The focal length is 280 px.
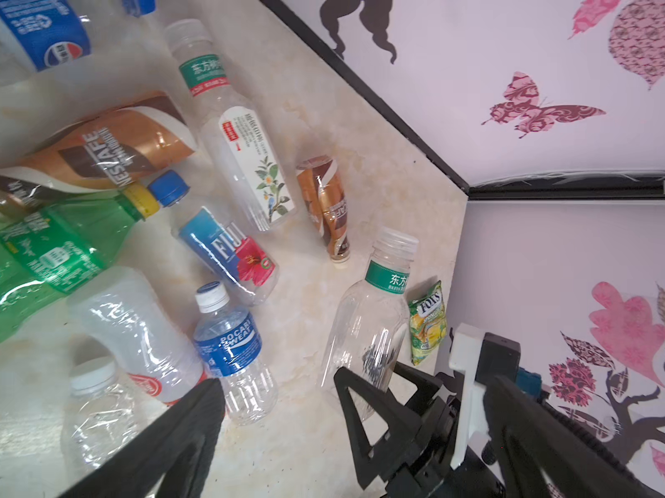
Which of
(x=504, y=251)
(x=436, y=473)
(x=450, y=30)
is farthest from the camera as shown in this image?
(x=504, y=251)

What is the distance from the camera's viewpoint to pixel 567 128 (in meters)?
0.48

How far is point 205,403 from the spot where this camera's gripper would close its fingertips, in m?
0.04

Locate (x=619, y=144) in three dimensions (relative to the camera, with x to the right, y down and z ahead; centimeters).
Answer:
(54.4, -18.4, 47.8)

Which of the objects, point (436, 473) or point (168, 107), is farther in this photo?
point (168, 107)

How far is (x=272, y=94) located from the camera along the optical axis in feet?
1.22

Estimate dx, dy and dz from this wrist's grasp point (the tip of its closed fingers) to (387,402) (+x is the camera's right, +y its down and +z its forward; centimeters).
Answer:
(3.8, 6.6, 12.6)

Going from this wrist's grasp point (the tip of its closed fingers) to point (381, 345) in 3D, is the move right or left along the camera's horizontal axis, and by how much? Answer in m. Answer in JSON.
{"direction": "right", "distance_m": 0.036}

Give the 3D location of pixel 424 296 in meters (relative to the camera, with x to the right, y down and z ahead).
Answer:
(0.222, 0.104, 0.653)

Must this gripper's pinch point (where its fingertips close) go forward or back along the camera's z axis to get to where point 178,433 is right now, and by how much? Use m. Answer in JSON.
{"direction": "back", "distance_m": 0.017}

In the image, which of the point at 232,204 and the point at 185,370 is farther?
the point at 232,204

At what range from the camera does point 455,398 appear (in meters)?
0.27

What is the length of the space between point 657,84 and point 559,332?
465mm

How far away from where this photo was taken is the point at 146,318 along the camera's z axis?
266 millimetres

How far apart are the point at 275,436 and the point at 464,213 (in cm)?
65.2

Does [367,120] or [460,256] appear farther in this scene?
[460,256]

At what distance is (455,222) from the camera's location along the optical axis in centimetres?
72.0

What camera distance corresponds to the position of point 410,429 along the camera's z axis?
0.20m

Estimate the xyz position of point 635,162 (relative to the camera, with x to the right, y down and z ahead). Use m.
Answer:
(0.609, -0.162, 0.507)

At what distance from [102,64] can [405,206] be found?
0.49 meters

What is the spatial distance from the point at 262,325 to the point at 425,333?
391 millimetres

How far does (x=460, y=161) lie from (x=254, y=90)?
1.787ft

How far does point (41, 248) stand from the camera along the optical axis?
0.712 feet

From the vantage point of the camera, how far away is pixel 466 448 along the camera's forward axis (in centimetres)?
21.9

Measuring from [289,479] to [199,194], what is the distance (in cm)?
42.8

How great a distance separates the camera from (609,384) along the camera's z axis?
0.52 m

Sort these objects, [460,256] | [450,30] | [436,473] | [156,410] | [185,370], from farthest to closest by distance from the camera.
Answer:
[460,256]
[450,30]
[156,410]
[185,370]
[436,473]
